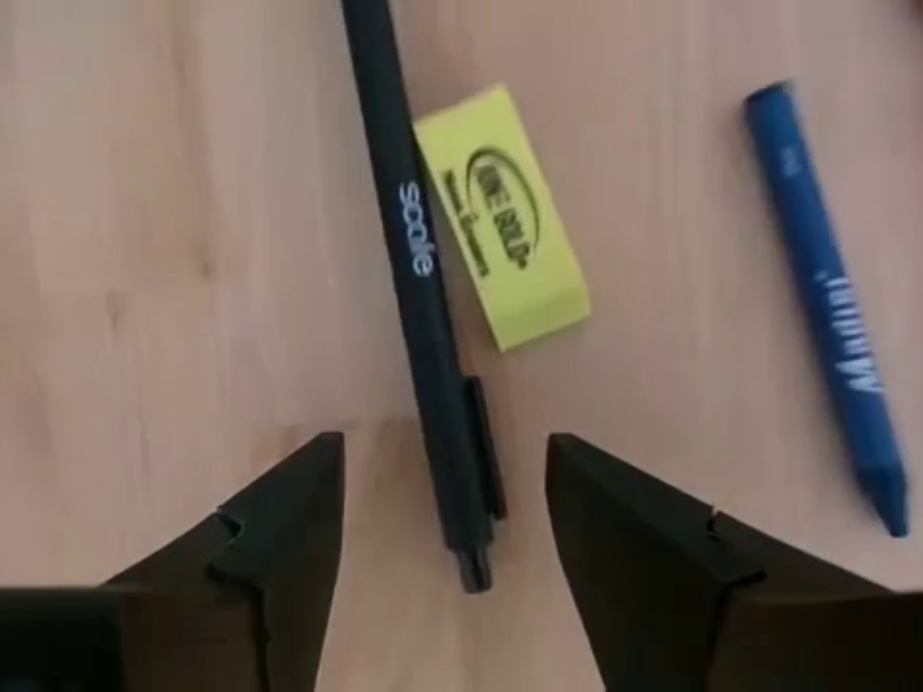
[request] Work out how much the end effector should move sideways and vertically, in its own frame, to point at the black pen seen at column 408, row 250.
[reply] 0.7 cm left, 3.2 cm up.
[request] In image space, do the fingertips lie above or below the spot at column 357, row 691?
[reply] Above.
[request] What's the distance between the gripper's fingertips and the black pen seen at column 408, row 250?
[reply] 3.9 cm.
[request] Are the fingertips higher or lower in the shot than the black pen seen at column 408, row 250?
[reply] Lower.
